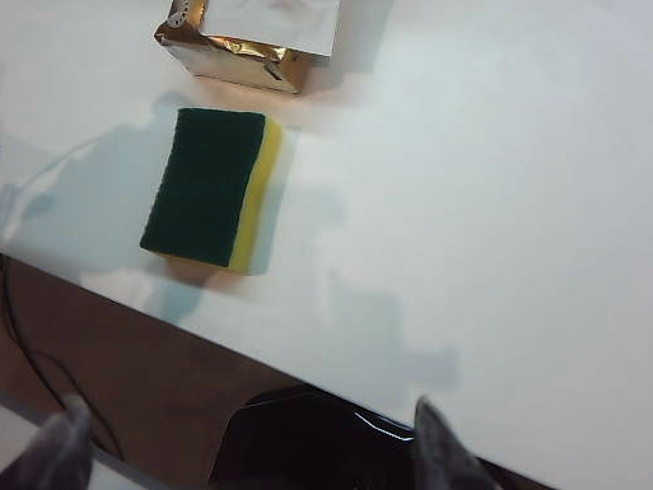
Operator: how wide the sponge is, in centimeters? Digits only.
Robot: 7.1
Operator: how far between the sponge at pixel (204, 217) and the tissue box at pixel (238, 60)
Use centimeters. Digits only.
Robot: 10.4
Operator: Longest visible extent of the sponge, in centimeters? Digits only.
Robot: 10.1
